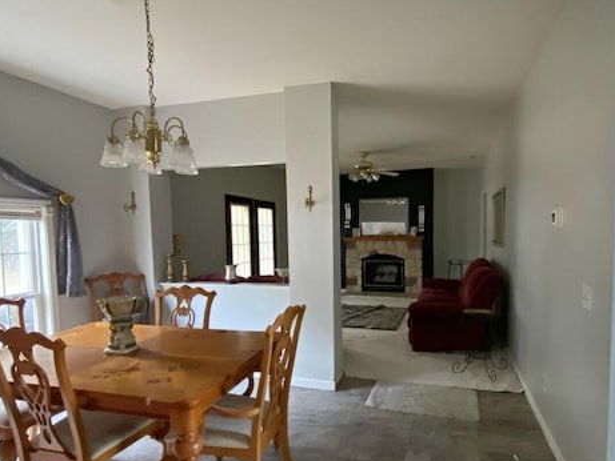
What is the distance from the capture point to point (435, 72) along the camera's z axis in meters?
3.15

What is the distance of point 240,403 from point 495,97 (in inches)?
136

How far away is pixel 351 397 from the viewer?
3206mm

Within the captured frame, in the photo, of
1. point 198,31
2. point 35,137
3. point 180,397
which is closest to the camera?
point 180,397

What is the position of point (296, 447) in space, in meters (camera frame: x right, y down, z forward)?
(-0.06, 1.41, 2.50)

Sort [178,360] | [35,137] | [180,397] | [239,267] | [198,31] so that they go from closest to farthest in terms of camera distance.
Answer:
[180,397] < [178,360] < [198,31] < [35,137] < [239,267]

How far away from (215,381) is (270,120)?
103 inches

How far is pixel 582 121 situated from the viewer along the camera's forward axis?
6.04 feet

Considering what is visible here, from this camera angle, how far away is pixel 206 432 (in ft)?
6.26

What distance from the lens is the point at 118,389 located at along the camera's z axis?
1719 millimetres

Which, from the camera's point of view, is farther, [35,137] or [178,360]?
[35,137]

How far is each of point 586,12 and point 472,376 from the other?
2.96 meters

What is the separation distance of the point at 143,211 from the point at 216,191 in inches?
86.5

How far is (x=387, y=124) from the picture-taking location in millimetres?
4652

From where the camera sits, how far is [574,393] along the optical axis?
75.0 inches

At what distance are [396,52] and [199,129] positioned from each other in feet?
6.92

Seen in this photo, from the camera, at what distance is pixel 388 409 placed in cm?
295

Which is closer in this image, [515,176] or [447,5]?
[447,5]

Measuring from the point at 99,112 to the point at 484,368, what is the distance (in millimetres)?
4595

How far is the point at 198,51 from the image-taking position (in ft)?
9.46

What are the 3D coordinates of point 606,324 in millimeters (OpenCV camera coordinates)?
(1239, 390, 1519)

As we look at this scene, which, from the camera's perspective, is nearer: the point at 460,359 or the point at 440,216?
the point at 460,359

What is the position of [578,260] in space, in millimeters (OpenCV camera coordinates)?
(1363, 152, 1875)
